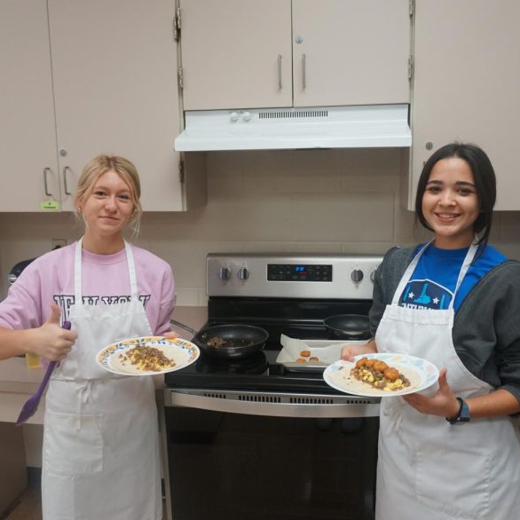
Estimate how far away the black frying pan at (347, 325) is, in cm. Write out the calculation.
Opposite edges: (325, 326), (370, 326)
Real size ≈ 16.4 cm
Size in pixels = 370 - 325 = 45 px
Focal length ≈ 500 px
Distance = focal length · real size / size in pixels = 500 · 16.4 / 45 = 182.2 cm
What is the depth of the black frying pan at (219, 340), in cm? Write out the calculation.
Opposite edges: (173, 324), (266, 330)
Real size ≈ 31.9 cm
Size in pixels = √((266 - 173)² + (330 - 324)²) = 93 px
Distance = focal length · real size / size in pixels = 500 · 31.9 / 93 = 171.5 cm
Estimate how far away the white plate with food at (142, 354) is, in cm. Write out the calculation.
Opposite edges: (96, 356), (199, 356)
Real size ≈ 25.7 cm
Size in pixels = 199 - 96 = 103 px
Distance = focal length · real size / size in pixels = 500 · 25.7 / 103 = 124.8 cm
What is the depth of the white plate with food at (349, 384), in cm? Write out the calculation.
Opposite edges: (322, 375), (439, 375)
Real size ≈ 25.7 cm
Size in pixels = 439 - 322 = 117 px
Distance = focal length · real size / size in pixels = 500 · 25.7 / 117 = 109.8 cm
